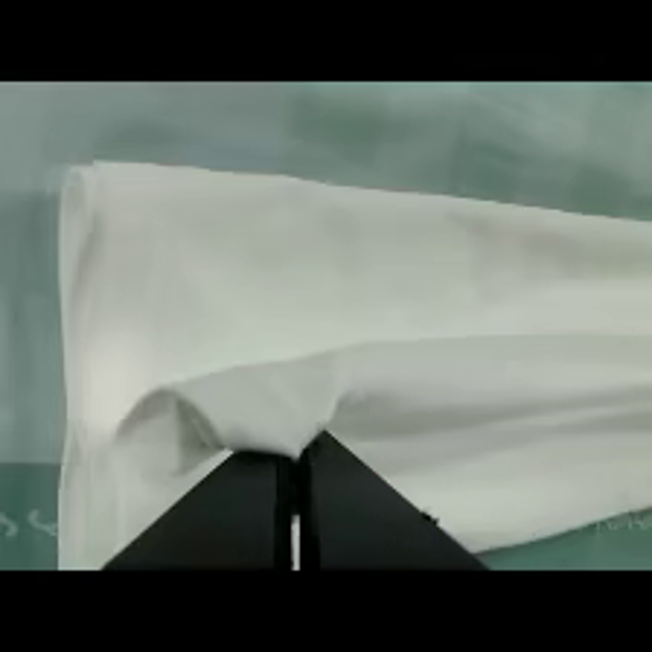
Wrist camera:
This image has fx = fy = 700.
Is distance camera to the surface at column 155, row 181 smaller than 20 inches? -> yes
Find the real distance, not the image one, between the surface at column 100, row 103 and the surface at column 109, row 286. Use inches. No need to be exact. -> around 2 inches
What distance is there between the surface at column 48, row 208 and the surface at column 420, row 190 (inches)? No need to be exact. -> around 6 inches
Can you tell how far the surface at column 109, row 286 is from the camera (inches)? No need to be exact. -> around 8 inches
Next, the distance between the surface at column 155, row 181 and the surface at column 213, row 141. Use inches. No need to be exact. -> around 1 inch
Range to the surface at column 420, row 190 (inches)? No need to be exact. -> around 11 inches
